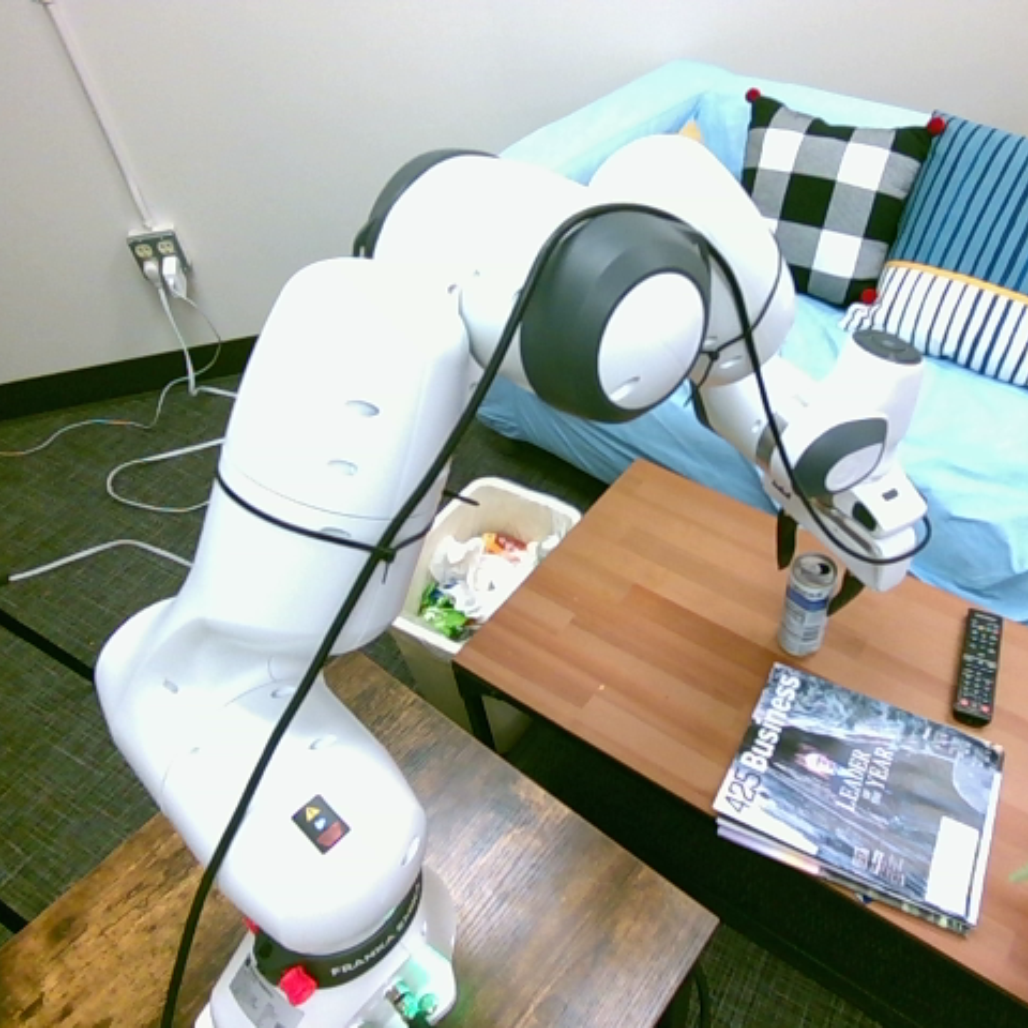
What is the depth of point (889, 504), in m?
0.836
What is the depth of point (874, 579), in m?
0.880
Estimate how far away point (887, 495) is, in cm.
84.0
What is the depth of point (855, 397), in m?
0.749
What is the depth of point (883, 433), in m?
0.761
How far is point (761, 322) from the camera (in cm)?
54.5
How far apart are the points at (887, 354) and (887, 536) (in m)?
0.190
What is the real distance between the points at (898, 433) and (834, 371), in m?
0.098
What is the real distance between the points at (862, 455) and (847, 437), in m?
0.031
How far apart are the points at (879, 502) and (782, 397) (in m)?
0.162
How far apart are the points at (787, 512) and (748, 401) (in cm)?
24.6
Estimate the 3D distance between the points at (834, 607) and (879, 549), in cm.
14.2
